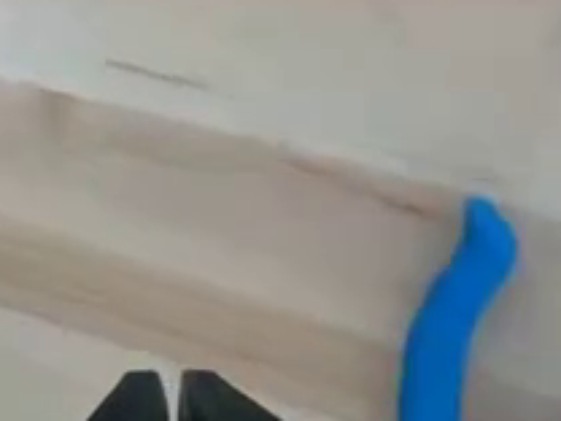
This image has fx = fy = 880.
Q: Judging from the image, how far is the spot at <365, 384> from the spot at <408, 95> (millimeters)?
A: approx 78 millimetres
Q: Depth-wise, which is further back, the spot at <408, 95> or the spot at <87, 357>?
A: The more distant is the spot at <87, 357>.
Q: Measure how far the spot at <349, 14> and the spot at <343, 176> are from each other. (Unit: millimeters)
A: About 41 millimetres apart.
